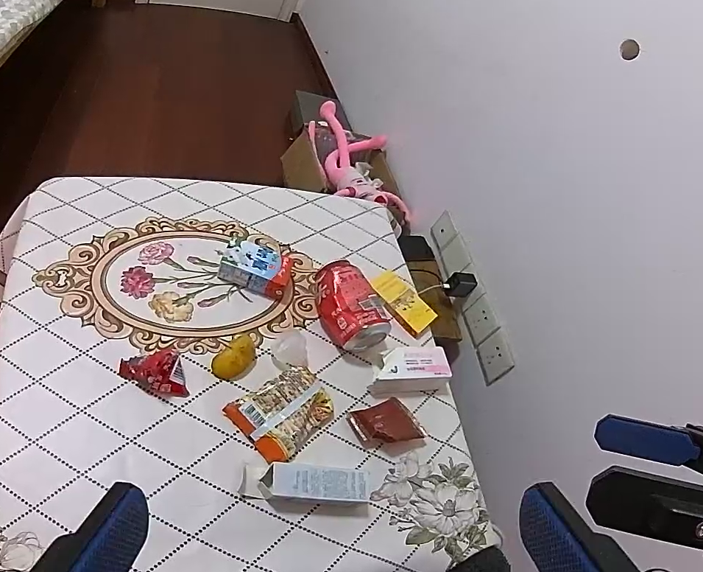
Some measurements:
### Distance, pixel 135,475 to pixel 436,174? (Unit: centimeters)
~101.1 cm

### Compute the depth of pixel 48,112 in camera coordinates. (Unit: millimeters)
~1185 mm

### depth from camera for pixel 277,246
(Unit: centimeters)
~60.6 cm

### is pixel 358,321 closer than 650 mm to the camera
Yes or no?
Yes

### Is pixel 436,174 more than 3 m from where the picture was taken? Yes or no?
No

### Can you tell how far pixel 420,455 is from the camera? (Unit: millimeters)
~497 mm

